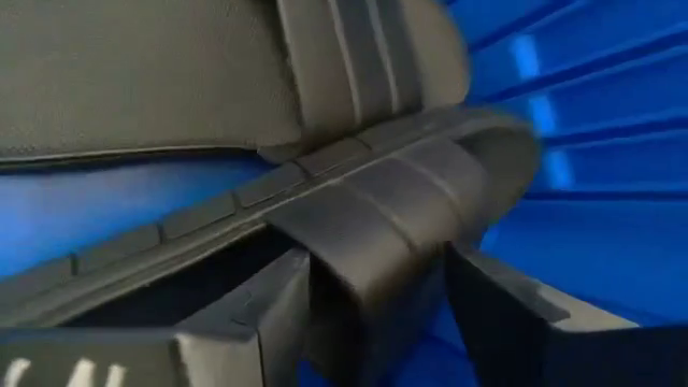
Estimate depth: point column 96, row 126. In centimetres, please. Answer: Approximately 13.6 cm
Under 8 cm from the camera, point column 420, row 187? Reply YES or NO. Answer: NO
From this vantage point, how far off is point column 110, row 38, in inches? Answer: Approximately 5.5 in
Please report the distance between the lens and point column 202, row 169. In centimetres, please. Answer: Approximately 16.1 cm
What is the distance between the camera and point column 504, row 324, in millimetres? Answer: Approximately 73 mm
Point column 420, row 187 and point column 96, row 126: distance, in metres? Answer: Approximately 0.127 m
